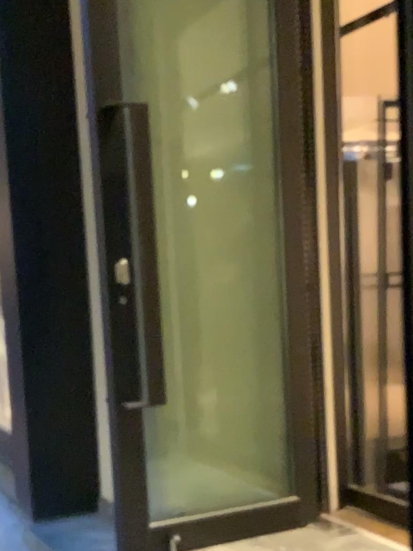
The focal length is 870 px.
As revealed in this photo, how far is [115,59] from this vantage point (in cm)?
304

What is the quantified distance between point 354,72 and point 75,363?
1.58m

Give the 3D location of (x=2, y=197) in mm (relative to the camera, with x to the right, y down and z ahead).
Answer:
(-805, -306, 3454)

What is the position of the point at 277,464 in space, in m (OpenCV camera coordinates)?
(0.28, 0.74, 3.39)

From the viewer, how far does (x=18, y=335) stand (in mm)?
3456

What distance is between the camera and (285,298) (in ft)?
11.0

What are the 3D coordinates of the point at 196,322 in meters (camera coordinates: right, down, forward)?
(-0.04, 0.18, 3.22)

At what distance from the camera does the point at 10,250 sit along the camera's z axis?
3461 millimetres

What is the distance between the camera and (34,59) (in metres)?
3.45

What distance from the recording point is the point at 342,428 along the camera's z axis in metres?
3.06

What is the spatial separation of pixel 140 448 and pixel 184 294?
591 mm

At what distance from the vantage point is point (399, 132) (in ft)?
5.07

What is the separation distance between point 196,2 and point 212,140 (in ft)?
1.63

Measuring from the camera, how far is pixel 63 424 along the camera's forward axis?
353 centimetres

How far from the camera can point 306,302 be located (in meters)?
3.33
